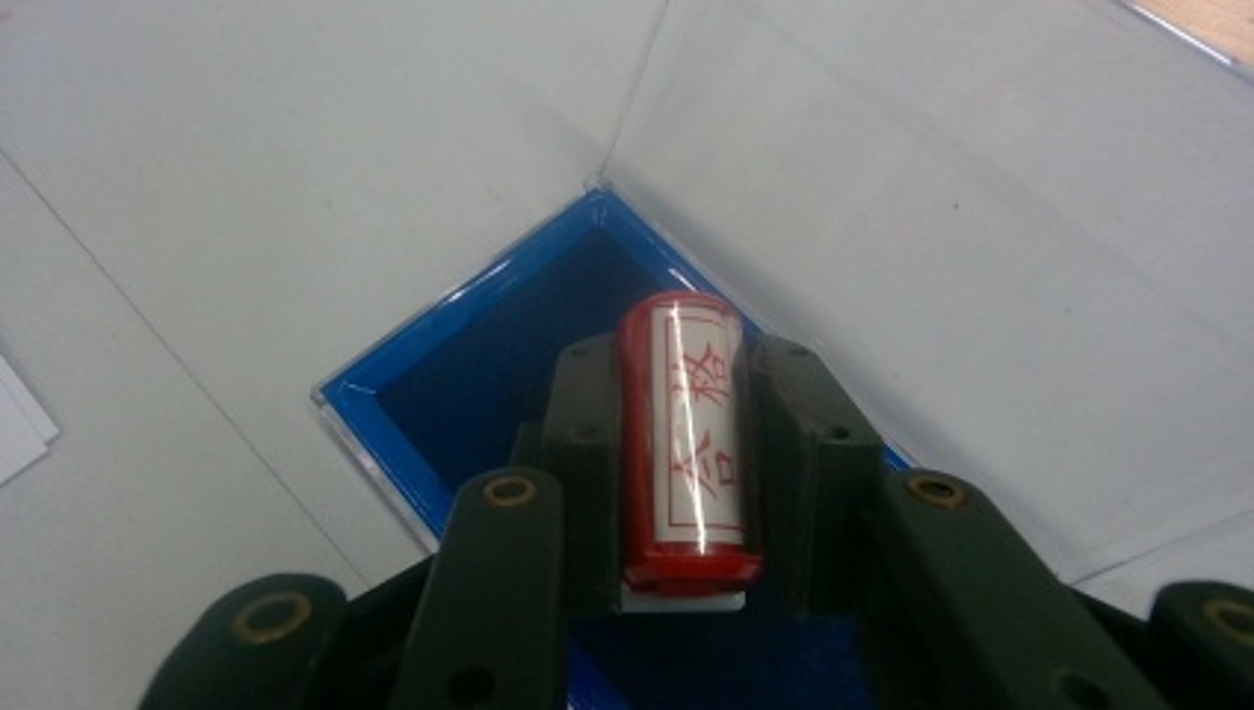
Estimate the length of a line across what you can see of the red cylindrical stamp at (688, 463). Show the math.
Physical span ≈ 4.2 cm
Edges: (684, 293), (692, 595)
Apparent span = √((692 − 684)² + (595 − 293)²) = 302 px
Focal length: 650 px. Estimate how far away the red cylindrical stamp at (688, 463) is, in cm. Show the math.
Depth = focal length × physical span ÷ apparent span = 650 × 4.2 ÷ 302 = 9.0 cm
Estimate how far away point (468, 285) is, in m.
0.148
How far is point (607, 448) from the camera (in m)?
0.074
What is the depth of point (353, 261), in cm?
16.9
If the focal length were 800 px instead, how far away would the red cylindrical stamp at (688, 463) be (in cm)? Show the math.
Depth = focal length × physical span ÷ apparent span = 800 × 4.2 ÷ 302 = 11.1 cm
